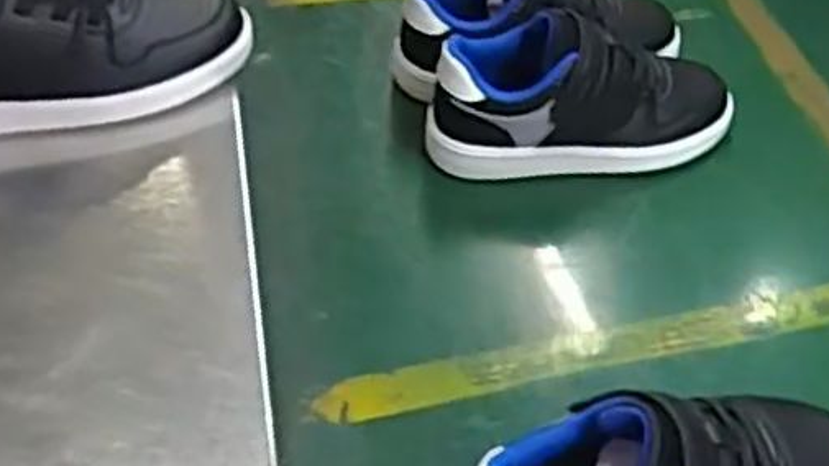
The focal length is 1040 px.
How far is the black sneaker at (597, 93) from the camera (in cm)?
64.5
